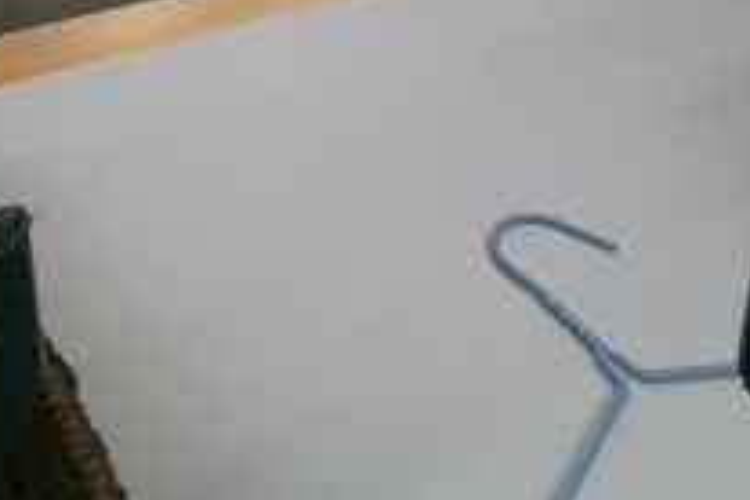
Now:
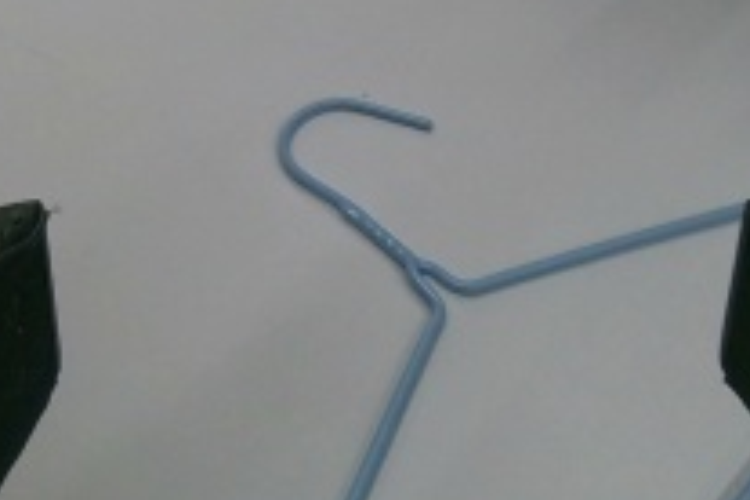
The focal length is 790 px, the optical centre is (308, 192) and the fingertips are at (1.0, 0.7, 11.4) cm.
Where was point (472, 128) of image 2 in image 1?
[651, 254]
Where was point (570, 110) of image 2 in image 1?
[735, 253]
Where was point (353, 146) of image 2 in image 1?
[550, 252]
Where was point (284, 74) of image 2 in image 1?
[490, 188]
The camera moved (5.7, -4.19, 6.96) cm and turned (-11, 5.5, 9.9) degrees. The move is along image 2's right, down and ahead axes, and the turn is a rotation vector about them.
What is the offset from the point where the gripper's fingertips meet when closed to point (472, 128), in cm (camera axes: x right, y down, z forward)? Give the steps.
Match in image 1: (651, 254)
Lens distortion: small
Corrected for the turn = (651, 254) rotated by (11, -5.5, -9.9) degrees = (560, 51)
Parallax in x = 560 - 472 = 88 px
Pixels from centre = 560 - 308 = 252 px
Depth = (focal length × move right - pixels from centre × move ahead) / parallax = (790 × 5.7 - 252 × 6.96) / 88 = (4503 - 1753.92) / 88 = 2749.08 / 88 = 31.2 cm
Right of the camera = (x - centre x) × depth / focal length = (472 - 308) × 31.2 / 790 = 6.5 cm
Down from the camera = (y - centre y) × depth / focal length = (128 - 192) × 31.2 / 790 = -2.5 cm
Offset = (right, down, depth) - fingertips = (6.5, -2.5, 31.2) - (1.0, 0.7, 11.4) = (5.5, -3.2, 19.8) cm
Is that point where the fingertips would close? no
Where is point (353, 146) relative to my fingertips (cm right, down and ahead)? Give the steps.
Match in image 1: (550, 252)
Lens distortion: small
Corrected for the turn = (550, 252) rotated by (11, -5.5, -9.9) degrees = (465, 65)
Parallax in x = 465 - 353 = 112 px
Pixels from centre = 465 - 308 = 157 px
Depth = (focal length × move right - pixels from centre × move ahead) / parallax = (790 × 5.7 - 157 × 6.96) / 112 = (4503 - 1092.72) / 112 = 3410.28 / 112 = 30.4 cm
Right of the camera = (x - centre x) × depth / focal length = (353 - 308) × 30.4 / 790 = 1.7 cm
Down from the camera = (y - centre y) × depth / focal length = (146 - 192) × 30.4 / 790 = -1.8 cm
Offset = (right, down, depth) - fingertips = (1.7, -1.8, 30.4) - (1.0, 0.7, 11.4) = (0.7, -2.5, 19.0) cm
Is that point where the fingertips would close? no
